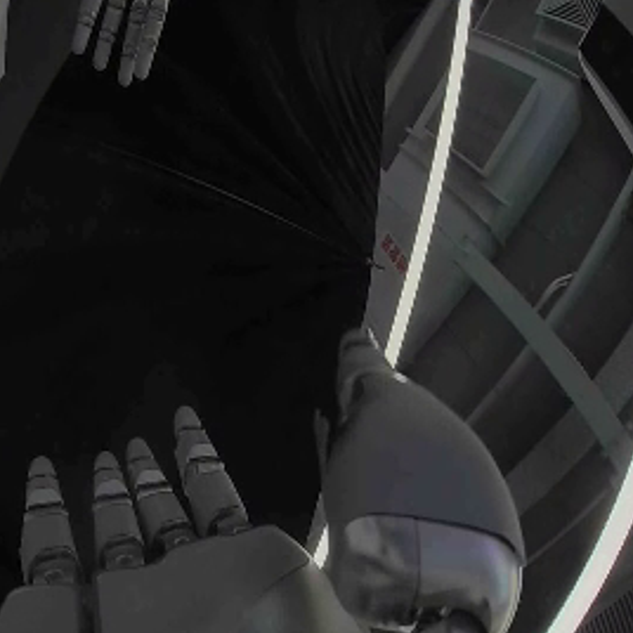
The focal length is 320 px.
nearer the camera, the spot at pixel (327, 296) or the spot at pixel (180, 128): the spot at pixel (180, 128)
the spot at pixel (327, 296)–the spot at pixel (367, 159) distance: 58.5 cm
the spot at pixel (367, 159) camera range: 134.7 cm
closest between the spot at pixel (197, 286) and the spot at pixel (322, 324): the spot at pixel (197, 286)
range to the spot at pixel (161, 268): 67.0 cm
